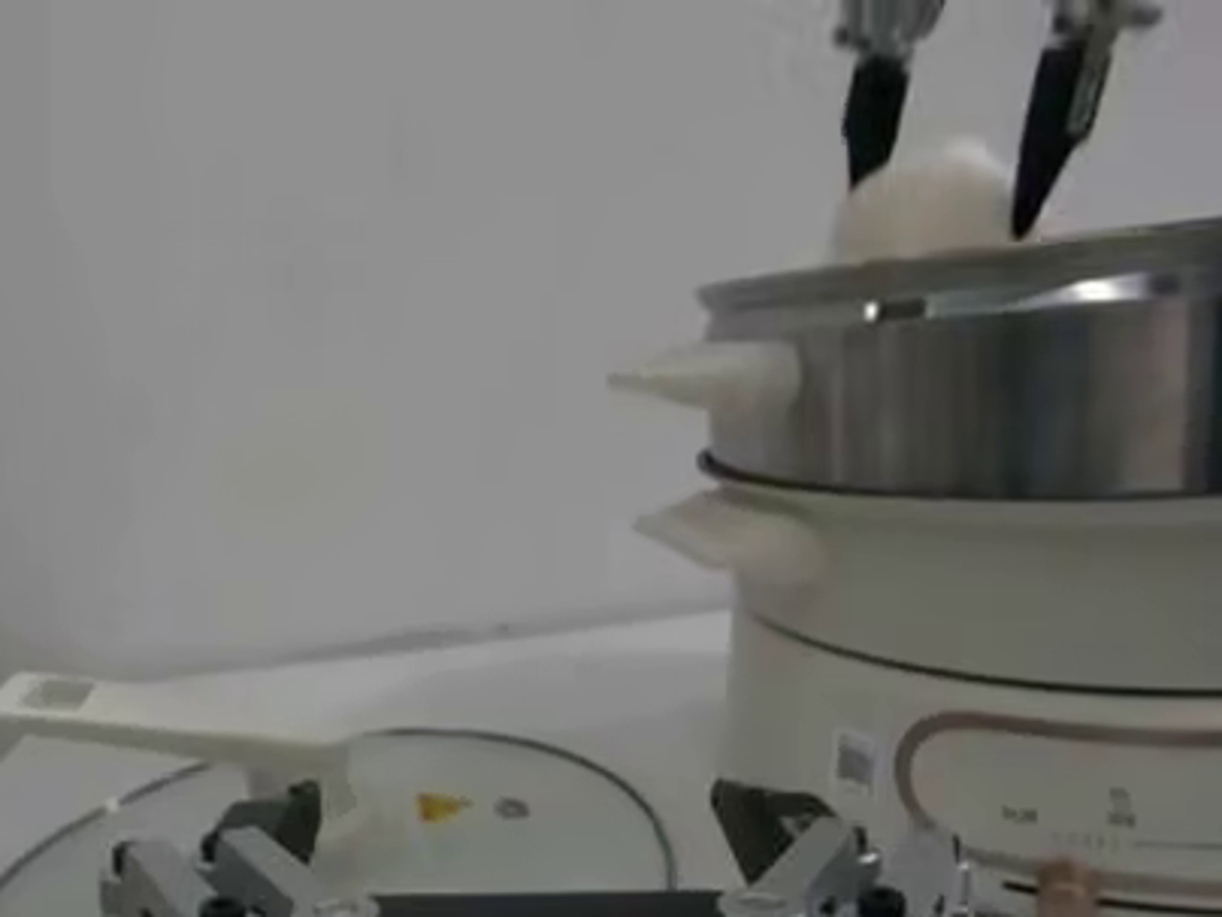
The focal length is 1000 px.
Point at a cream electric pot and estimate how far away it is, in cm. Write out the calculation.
Position in the image: (1060, 512)
Endpoints: (1023, 246), (1023, 915)
Span in pixels = 915 - 246 = 669 px
Real span ≈ 20.0 cm
Distance from the camera = focal length × real span / span in pixels = 1000 × 20.0 / 669 = 29.9 cm
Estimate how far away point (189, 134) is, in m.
0.646
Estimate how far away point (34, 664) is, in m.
0.714
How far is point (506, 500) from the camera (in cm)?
71.9
